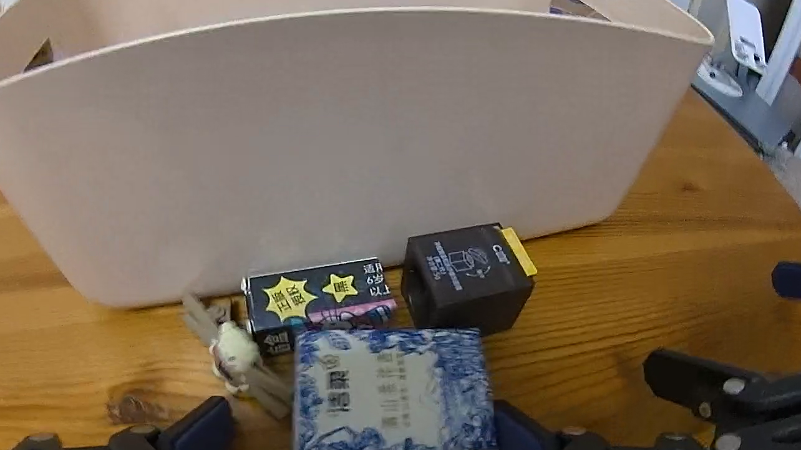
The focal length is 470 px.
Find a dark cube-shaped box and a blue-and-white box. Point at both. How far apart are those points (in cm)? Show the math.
Dark cube-shaped box: pixel (468, 287), depth ≈ 16.0 cm
Blue-and-white box: pixel (393, 396), depth ≈ 14.0 cm
Gap in the image plane ≈ 4.4 cm
Depth gap = 16.0 - 14.0 = 2.0 cm
Total distance = √(gap in the image plane² + depth gap²) = √(4.4² + 2.0²) = 4.8 cm
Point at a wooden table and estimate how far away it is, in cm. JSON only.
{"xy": [16, 336], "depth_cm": 17.4}
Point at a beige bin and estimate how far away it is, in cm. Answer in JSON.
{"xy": [297, 149], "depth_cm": 12.6}
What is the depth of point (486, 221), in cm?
18.1
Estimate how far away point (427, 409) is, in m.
0.137
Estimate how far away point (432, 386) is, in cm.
14.1
